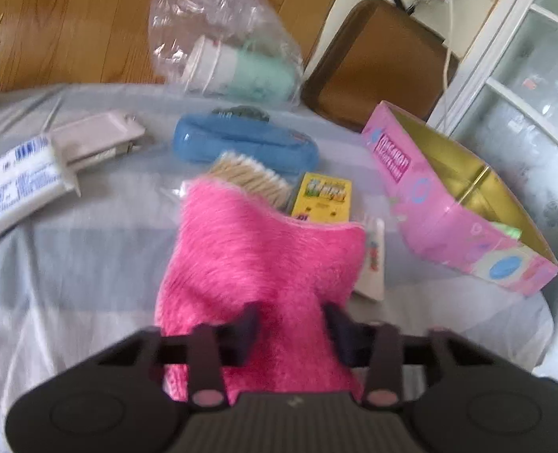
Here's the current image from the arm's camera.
Input: Is a yellow card in the frame?
Output: Yes.
Input: what depth is the pink fuzzy cloth at (264, 254) at
Roughly is fine. Say it as you would aloud. Don't guess: give 'N/A' if it isn't shown.
Output: Fourteen centimetres.
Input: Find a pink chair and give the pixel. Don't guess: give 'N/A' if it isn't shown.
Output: N/A
Input: Measured from the camera, is the surface at (326, 63) farther than the surface at (278, 254)?
Output: Yes.
